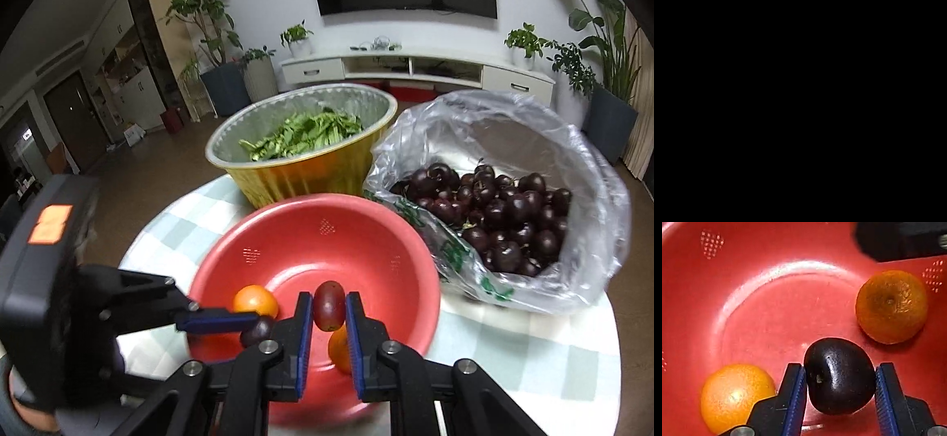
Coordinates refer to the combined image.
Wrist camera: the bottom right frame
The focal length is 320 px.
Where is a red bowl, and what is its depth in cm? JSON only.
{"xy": [756, 251], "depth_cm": 20.3}
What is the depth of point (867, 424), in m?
0.150
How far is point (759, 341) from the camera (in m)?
0.182
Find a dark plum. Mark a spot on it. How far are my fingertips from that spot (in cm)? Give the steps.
Where the fingertips would meet: pixel (838, 376), depth ≈ 13.1 cm
Dark plum: pixel (840, 383), depth ≈ 11.2 cm
Forward = object depth - fingertip depth = 11.2 - 13.1 = -1.9 cm
Right of the fingertips ≈ 0.1 cm
Down from the fingertips ≈ -0.2 cm
Distance = √(forward² + right² + down²) = √((-1.9)² + 0.1² + (-0.2)²) = 1.9 cm
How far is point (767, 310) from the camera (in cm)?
19.3
